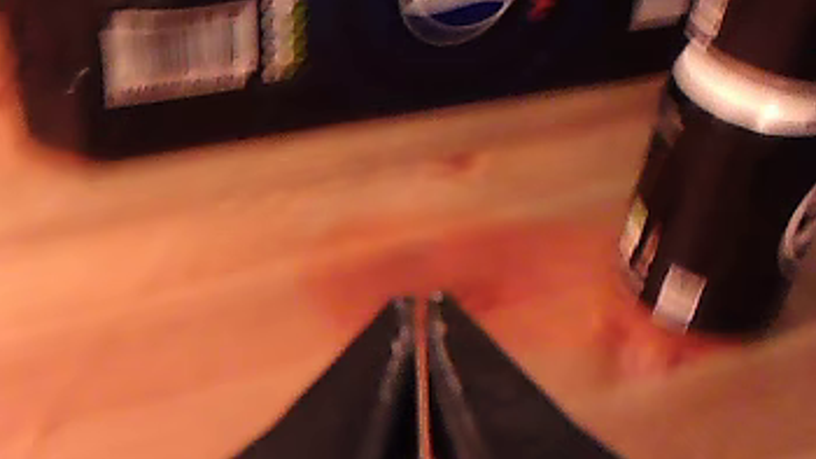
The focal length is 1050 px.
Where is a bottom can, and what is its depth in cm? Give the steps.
Pixel: (749, 145)
Endpoints: (642, 172), (813, 223)
Apparent size = √((813 - 642)² + (223 - 172)²) = 178 px
Physical size ≈ 6.0 cm
Distance = focal length · physical size / apparent size = 1050 · 6.0 / 178 = 35.4 cm
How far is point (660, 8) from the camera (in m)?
0.538
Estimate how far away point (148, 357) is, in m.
0.369
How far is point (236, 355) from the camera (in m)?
0.374
